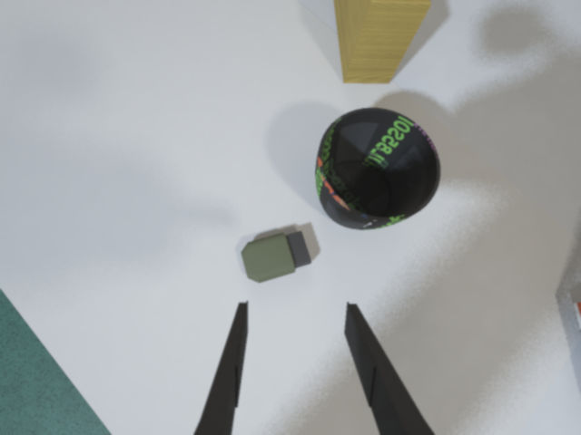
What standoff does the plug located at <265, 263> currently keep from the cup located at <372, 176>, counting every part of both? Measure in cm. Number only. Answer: 2
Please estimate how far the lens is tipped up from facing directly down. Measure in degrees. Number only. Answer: 17
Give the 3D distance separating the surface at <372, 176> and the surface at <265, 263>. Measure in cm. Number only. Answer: 10
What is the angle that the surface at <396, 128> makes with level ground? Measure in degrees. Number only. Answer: 85
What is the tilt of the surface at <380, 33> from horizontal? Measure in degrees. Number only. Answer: 90
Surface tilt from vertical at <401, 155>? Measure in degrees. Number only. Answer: 10
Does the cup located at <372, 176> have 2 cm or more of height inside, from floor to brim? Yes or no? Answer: Yes.
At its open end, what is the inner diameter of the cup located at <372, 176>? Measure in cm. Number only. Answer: 6
